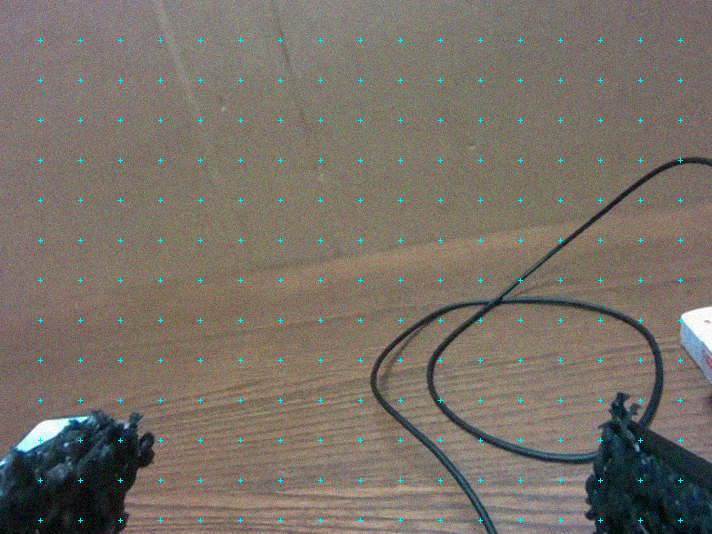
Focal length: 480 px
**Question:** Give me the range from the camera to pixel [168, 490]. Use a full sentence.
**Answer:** Looking through the camera, pixel [168, 490] is about 13.9 inches away.

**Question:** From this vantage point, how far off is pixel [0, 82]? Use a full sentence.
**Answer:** Measured from the camera, pixel [0, 82] is 25.3 inches away.

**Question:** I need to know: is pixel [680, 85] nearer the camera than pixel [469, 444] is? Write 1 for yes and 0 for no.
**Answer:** 0

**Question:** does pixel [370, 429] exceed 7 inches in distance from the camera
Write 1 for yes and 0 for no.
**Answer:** 1

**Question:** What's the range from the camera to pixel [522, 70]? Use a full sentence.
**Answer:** The range from the camera to pixel [522, 70] is 20.9 inches.

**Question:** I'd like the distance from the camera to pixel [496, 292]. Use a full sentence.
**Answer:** Pixel [496, 292] is at a depth of 19.1 inches.

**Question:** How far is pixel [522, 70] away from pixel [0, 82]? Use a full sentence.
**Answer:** Going straight from pixel [522, 70] to pixel [0, 82] covers 26.3 inches.

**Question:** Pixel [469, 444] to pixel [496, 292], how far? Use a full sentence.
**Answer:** Between pixel [469, 444] and pixel [496, 292], the distance is 7.8 inches.

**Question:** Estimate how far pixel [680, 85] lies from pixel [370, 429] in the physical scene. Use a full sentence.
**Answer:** As the crow flies, pixel [370, 429] to pixel [680, 85] is 19.4 inches.

